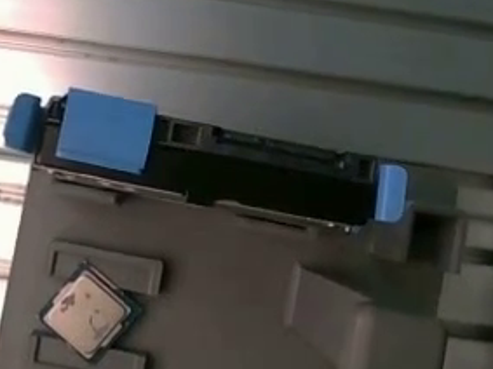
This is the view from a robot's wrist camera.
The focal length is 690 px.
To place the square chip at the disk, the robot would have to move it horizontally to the right in the image.
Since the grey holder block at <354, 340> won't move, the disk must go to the right in the image to meet it.
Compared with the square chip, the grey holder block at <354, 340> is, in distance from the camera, closer.
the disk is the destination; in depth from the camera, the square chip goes closer
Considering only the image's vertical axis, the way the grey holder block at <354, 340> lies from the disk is down.
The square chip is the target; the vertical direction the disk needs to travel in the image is down.
